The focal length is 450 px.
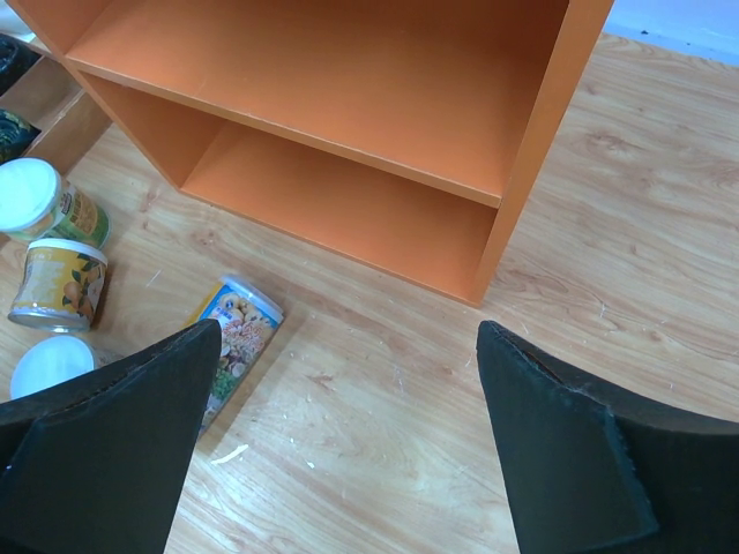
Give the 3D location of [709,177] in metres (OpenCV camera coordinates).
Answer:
(0.339, -0.096, 0.439)

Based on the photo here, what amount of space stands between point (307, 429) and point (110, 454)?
31.5 cm

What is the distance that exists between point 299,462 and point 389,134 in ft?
0.905

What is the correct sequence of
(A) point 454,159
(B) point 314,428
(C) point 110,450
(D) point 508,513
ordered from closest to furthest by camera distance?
(C) point 110,450
(A) point 454,159
(D) point 508,513
(B) point 314,428

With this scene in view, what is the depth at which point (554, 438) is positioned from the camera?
0.088 metres

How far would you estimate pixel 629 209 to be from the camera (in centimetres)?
43.5

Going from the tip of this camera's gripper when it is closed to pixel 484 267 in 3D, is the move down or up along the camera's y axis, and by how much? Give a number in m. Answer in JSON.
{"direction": "up", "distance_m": 0.025}

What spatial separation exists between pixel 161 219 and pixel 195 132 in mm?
101

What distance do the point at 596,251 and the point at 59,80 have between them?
0.651 m

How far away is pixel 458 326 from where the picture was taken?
0.409 m

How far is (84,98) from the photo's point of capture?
1.649ft

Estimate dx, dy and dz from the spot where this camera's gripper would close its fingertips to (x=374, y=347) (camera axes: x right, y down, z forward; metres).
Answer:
(0.014, 0.048, 0.260)

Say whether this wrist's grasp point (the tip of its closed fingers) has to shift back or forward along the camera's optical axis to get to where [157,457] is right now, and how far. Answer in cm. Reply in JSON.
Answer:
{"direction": "back", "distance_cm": 4.2}

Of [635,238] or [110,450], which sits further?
[635,238]

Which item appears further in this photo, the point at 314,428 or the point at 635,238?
the point at 635,238

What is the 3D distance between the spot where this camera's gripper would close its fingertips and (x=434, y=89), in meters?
0.187

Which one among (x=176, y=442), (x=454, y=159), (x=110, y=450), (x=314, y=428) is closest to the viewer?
(x=110, y=450)

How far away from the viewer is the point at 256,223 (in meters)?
0.470

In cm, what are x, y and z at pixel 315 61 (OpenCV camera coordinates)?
(-3.3, -13.8, 29.1)

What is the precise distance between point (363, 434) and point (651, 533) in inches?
13.27

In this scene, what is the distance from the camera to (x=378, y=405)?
0.389 m

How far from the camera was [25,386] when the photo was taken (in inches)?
13.85

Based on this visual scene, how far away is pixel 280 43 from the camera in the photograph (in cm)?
30.0

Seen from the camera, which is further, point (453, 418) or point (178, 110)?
point (178, 110)

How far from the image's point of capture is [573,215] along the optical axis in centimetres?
43.8

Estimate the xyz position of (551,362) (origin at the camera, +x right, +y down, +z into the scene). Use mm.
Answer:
(43, 21, 104)

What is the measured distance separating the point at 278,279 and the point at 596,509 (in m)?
0.392
